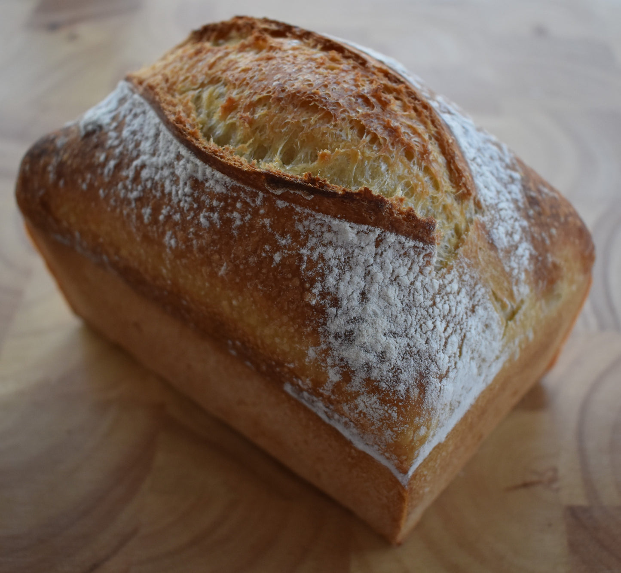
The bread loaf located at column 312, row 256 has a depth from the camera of 29.7 cm.
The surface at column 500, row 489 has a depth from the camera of 34.6 cm.
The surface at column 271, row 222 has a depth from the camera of 30.2 cm.
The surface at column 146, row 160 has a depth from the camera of 32.5 cm.
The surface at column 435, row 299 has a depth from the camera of 29.4 cm.
